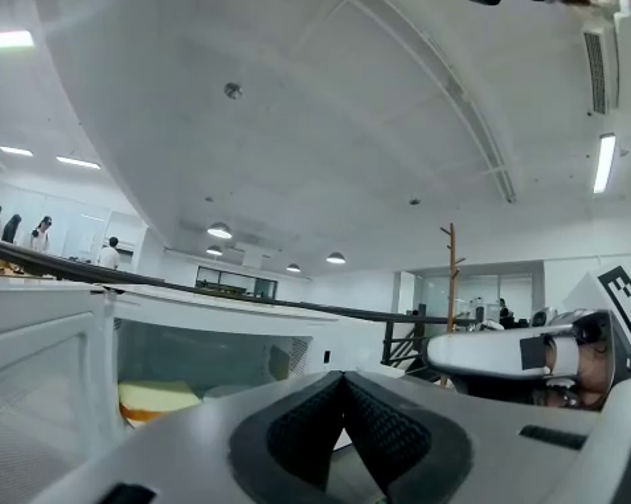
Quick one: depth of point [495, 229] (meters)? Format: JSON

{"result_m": 3.19}

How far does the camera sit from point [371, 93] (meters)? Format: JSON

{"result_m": 2.15}

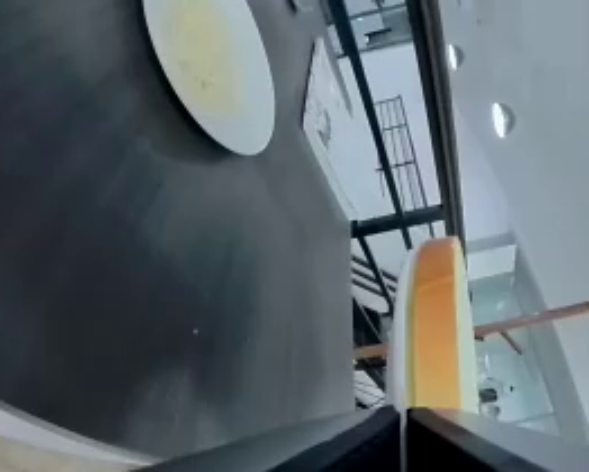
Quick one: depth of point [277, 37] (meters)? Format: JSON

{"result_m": 0.36}

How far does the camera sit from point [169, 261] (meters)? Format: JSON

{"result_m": 0.16}

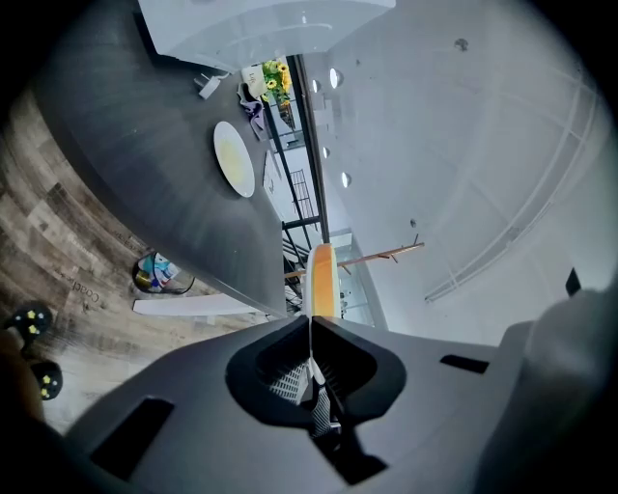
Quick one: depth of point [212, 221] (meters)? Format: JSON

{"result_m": 0.17}

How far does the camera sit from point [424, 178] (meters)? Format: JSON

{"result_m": 2.41}

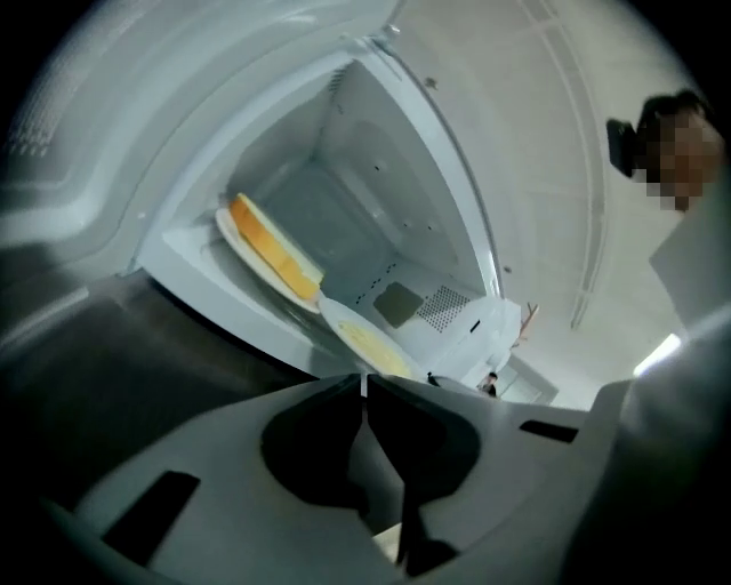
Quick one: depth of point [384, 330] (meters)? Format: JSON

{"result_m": 0.29}

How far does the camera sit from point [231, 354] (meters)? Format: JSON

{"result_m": 0.12}

